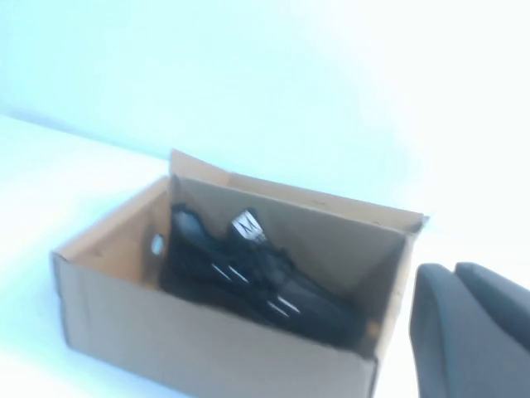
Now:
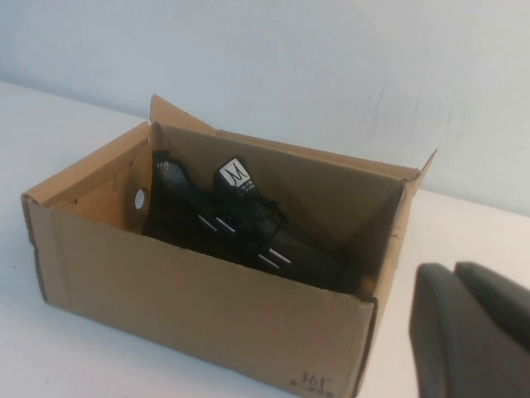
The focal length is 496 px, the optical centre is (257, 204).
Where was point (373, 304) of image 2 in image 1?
[373, 363]
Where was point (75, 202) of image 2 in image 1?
[98, 254]
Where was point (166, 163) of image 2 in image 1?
[183, 214]
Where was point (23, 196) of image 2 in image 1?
[52, 253]
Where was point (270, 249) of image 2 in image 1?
[279, 298]
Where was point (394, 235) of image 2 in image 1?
[395, 291]
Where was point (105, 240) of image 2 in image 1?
[127, 296]
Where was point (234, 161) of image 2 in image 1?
[247, 214]
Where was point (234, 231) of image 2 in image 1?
[246, 280]
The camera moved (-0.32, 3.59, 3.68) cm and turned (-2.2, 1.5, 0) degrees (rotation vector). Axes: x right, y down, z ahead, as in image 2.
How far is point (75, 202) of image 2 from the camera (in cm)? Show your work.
Match in image 1: (98, 254)
Lens distortion: small
With the camera's turn undone = (98, 254) rotated by (2.2, -1.5, 0) degrees = (84, 235)
Parallax in y = 235 − 202 = 33 px
Pixels from centre = 235 − 204 = 31 px
Depth = (focal length × move down − pixels from centre × move ahead) / parallax = (496 × 3.59 − 31 × 3.68) / 33 = (1780.64 − 114.08) / 33 = 1666.56 / 33 = 50.5 cm
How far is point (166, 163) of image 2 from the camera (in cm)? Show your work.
Match in image 1: (183, 214)
Lens distortion: small
With the camera's turn undone = (183, 214) rotated by (2.2, -1.5, 0) degrees = (170, 195)
Parallax in y = 195 − 163 = 32 px
Pixels from centre = 195 − 204 = -9 px
Depth = (focal length × move down − pixels from centre × move ahead) / parallax = (496 × 3.59 − (-9) × 3.68) / 32 = (1780.64 − (-33.12)) / 32 = 1813.76 / 32 = 56.7 cm
